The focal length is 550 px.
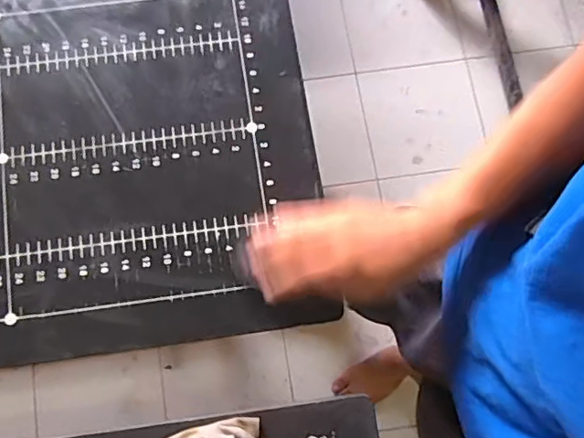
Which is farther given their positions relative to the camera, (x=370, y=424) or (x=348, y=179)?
(x=348, y=179)

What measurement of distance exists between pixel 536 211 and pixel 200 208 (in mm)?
293

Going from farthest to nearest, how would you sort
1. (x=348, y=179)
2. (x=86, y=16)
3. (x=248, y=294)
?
(x=348, y=179) > (x=86, y=16) > (x=248, y=294)

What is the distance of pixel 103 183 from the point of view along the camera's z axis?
1.735 ft

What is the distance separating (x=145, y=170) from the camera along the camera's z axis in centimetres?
53.5

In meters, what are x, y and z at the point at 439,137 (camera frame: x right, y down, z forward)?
(0.392, -0.220, 1.557)

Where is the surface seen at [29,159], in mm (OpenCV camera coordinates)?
(-262, -59, 525)

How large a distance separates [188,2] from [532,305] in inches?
17.63

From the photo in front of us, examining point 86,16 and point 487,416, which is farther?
point 86,16

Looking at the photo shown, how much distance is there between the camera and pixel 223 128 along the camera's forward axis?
1.827 ft

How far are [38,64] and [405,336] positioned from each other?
0.500 m

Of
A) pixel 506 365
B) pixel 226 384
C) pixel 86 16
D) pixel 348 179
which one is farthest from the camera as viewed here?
pixel 348 179

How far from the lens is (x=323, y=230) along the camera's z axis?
0.498m

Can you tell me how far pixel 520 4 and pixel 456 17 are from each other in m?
0.205

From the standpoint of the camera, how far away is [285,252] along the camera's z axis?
0.502 metres

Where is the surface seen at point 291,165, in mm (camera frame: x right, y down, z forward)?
(-4, -53, 554)

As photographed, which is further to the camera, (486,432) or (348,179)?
(348,179)

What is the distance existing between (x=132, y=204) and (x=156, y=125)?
0.279ft

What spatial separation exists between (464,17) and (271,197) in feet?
4.576

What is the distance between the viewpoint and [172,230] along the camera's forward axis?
1.724ft

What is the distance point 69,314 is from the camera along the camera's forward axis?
0.492 m

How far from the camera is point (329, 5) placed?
1.654m

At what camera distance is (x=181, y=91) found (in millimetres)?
565
